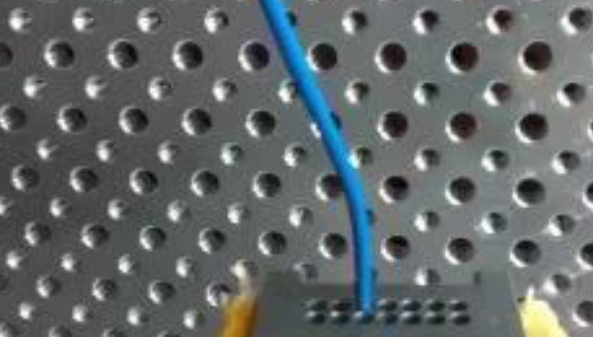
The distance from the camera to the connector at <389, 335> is 112 millimetres.
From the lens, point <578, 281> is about 231 millimetres away.
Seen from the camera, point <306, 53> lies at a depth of 226 millimetres.
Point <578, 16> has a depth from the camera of 210 millimetres.
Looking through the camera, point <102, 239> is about 270 millimetres away.
